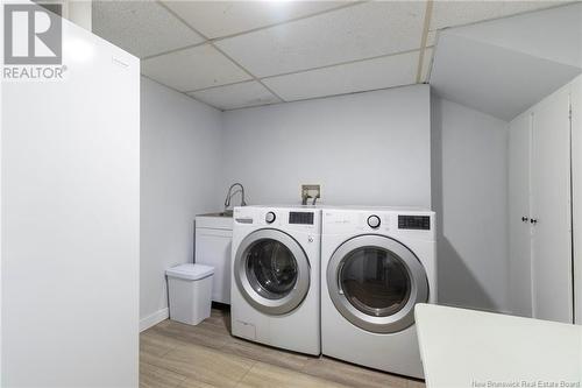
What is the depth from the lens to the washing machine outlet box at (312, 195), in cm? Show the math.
Edge pixels: (312, 184), (312, 205)
True size across the view ≈ 21.5 cm
Size in the image = 205 - 184 = 21 px
Focal length ≈ 260 px
Distance from the camera = focal length × true size / size in the image = 260 × 21.5 / 21 = 266.2 cm
